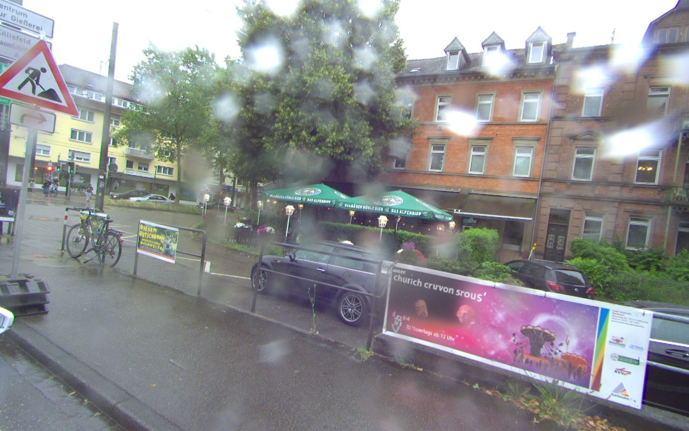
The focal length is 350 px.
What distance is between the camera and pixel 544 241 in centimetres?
2190

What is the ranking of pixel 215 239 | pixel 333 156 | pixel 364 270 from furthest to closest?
1. pixel 333 156
2. pixel 215 239
3. pixel 364 270

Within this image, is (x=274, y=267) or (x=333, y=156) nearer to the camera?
(x=274, y=267)

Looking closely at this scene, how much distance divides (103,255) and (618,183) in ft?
79.8

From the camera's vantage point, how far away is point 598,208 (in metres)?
20.6

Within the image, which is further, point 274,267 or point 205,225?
point 205,225

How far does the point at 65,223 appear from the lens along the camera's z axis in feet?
27.8

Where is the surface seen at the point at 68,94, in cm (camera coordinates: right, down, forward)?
(-328, -149, 419)

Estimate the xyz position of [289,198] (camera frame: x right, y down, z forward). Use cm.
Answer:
(-256, -115, 1597)

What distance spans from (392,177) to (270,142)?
11.0 metres

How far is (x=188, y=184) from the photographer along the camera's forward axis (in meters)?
57.1

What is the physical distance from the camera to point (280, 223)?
77.0 ft

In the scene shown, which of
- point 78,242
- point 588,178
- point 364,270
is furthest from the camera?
point 588,178

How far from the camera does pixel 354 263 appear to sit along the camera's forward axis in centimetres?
767

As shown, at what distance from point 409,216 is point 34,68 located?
10965 mm

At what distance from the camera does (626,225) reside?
65.8 ft

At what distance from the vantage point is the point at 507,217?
20.2 metres

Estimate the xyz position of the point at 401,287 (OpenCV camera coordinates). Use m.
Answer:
(1.11, 1.21, 7.11)

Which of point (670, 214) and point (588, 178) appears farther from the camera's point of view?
point (588, 178)

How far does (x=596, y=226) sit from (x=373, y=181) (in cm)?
1375

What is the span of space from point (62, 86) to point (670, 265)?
24.5 meters

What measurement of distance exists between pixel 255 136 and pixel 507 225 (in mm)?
17177

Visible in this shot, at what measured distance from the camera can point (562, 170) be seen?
70.8 ft
